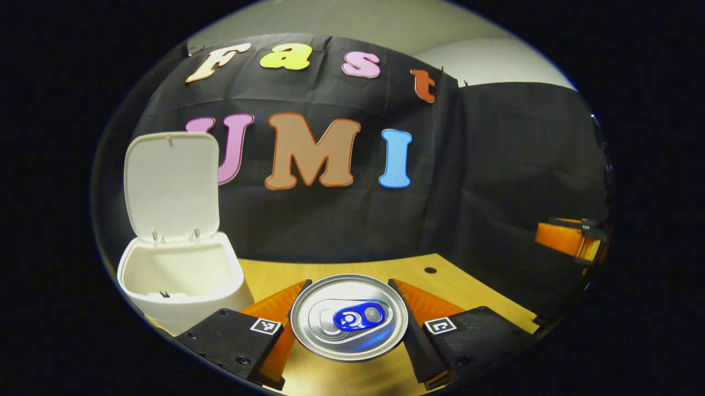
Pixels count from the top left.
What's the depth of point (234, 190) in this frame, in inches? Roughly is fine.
23 inches

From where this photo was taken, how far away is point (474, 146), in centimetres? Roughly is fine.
62 centimetres

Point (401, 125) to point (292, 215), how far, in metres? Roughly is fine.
0.62 metres

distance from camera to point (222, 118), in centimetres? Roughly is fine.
49 centimetres

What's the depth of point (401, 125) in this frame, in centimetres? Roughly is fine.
67 centimetres

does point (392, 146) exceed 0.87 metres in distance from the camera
nope

